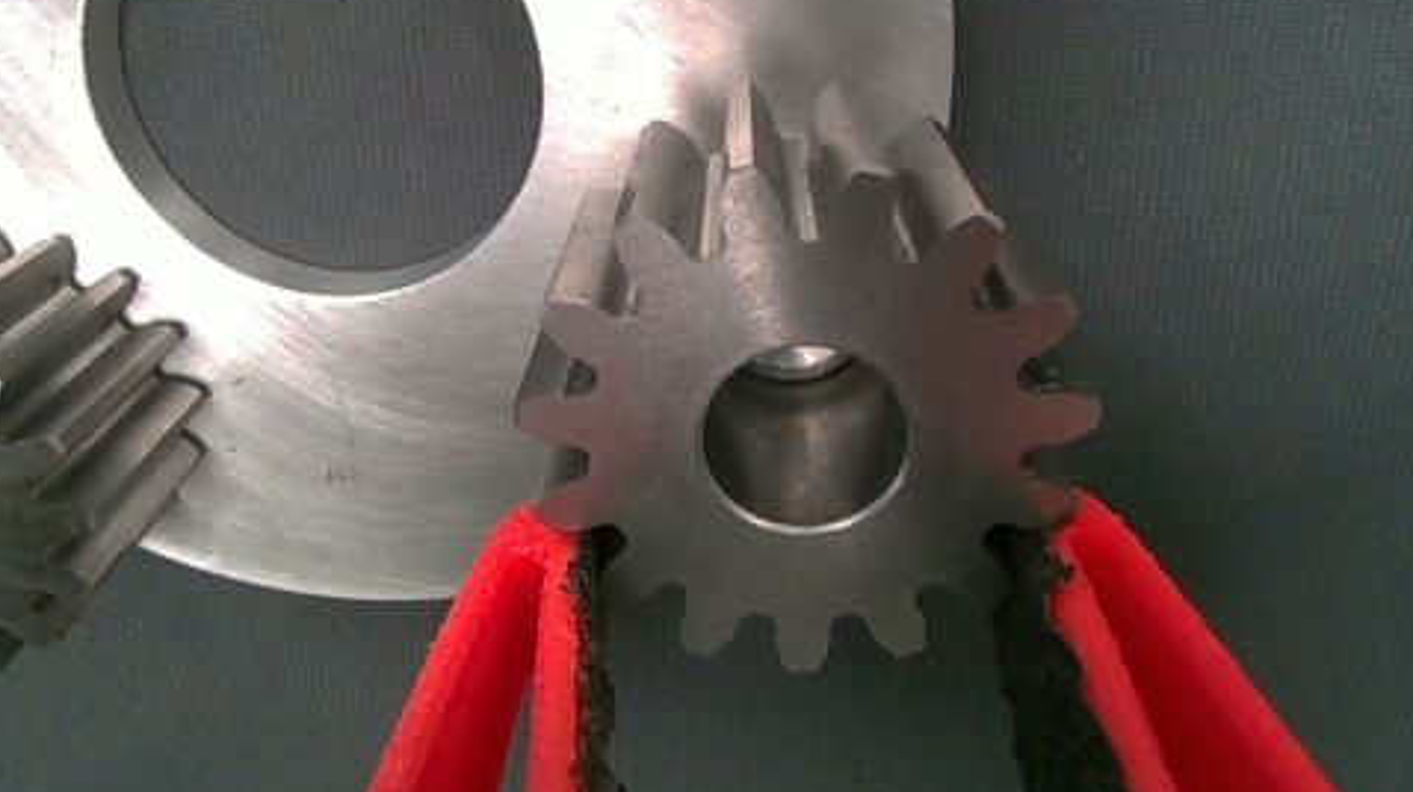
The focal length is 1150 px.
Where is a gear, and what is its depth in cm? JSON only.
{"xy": [793, 385], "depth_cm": 9.8}
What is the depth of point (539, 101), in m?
0.128
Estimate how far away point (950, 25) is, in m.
0.119
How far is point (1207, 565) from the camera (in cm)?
14.5
